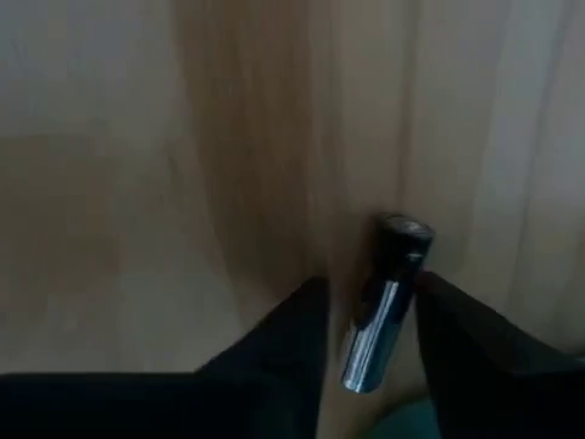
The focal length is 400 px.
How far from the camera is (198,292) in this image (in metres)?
0.094

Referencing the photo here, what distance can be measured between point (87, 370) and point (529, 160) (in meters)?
0.118

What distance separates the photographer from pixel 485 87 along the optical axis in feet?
0.275

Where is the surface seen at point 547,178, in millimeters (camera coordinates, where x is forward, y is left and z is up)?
(95, -65, 10)

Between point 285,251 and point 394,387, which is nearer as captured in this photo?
point 285,251

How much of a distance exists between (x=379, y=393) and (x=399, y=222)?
5.6 cm

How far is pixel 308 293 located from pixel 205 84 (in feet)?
0.160

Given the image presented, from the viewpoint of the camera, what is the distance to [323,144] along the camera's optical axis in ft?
0.273

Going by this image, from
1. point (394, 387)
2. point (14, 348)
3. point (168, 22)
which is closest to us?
point (168, 22)

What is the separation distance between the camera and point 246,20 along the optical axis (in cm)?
7.3

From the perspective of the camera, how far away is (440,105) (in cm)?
8.4

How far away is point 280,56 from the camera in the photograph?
76 mm

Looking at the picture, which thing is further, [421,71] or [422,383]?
[422,383]

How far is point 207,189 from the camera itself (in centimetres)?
8.4

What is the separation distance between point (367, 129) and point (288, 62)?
21mm

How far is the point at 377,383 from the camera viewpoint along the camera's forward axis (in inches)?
3.99

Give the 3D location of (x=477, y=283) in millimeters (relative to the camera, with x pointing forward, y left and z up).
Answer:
(105, -51, -18)

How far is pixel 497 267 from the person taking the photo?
0.342ft

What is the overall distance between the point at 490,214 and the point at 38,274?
4.11 inches

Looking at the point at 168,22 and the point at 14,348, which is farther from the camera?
the point at 14,348

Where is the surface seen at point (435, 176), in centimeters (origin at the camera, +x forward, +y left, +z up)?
(9.1, -3.4, 1.0)

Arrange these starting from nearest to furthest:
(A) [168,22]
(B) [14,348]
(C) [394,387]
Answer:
(A) [168,22] < (B) [14,348] < (C) [394,387]

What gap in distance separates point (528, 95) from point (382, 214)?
0.140ft
